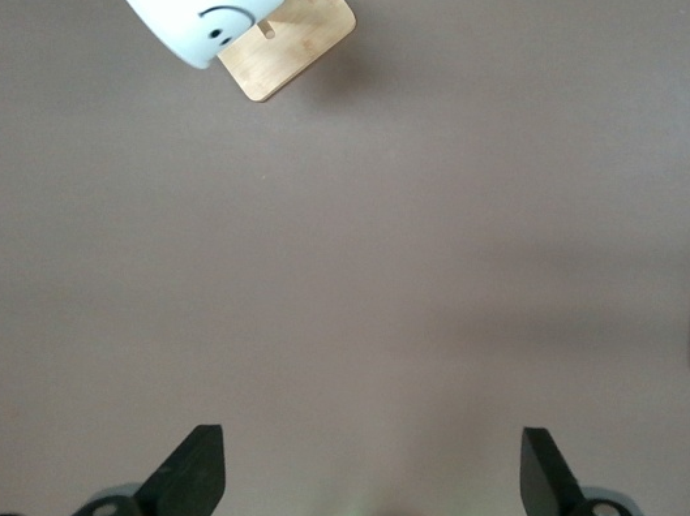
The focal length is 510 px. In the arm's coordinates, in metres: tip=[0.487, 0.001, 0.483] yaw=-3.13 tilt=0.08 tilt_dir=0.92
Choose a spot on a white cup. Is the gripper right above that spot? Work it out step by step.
White cup: at (201, 4)
Going straight down, the gripper lands at: (415, 254)
Offset right in the picture ≈ -0.134 m
Offset up in the picture ≈ 0.211 m
Picture right, in the arm's axes = (cos(yaw), sin(yaw)) = (cos(-3.13), sin(-3.13)) = (-1.000, -0.012)
Picture up, in the arm's axes = (-sin(yaw), cos(yaw)) = (0.012, -1.000)
Move = offset right × picture right + offset up × picture up = -0.134 × (-1.000, -0.012) + 0.211 × (0.012, -1.000) = (0.137, -0.209) m
New position = tip + move = (0.487, 0.001) + (0.137, -0.209) = (0.624, -0.208) m
Length of the move = √(0.137² + (-0.209)²) = 0.250 m
Lined up (within 0.02 m)? 0.250 ≥ 0.02, so no
